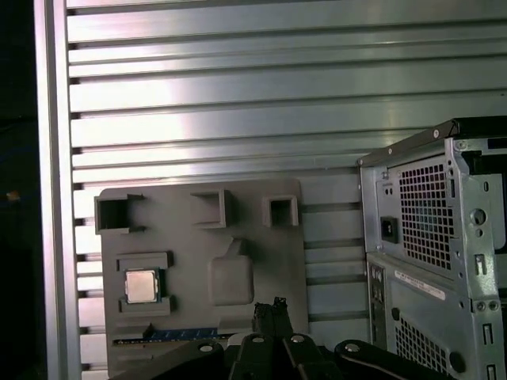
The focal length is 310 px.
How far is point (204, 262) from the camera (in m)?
0.34
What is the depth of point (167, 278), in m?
0.34
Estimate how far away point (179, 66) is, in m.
0.35
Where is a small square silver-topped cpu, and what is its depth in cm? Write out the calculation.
Position in the image: (141, 281)
Edge pixels: (125, 286), (158, 286)
Span in pixels = 158 - 125 = 33 px
True span ≈ 3.4 cm
Depth = focal length * true span / span in pixels = 310 * 3.4 / 33 = 31.9 cm
